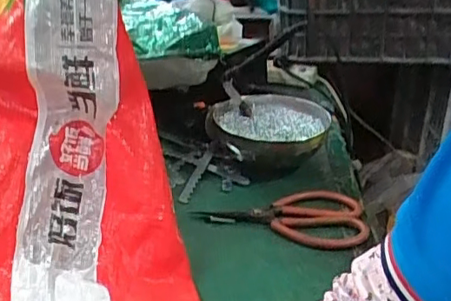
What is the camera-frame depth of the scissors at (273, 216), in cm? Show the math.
Opposite edges: (190, 213), (362, 212)
Real size across the line of sight ≈ 18.9 cm
Apparent size = √((362 − 190)² + (213 − 212)²) = 172 px
Focal length ≈ 560 px
Distance = focal length × real size ÷ apparent size = 560 × 18.9 ÷ 172 = 61.5 cm
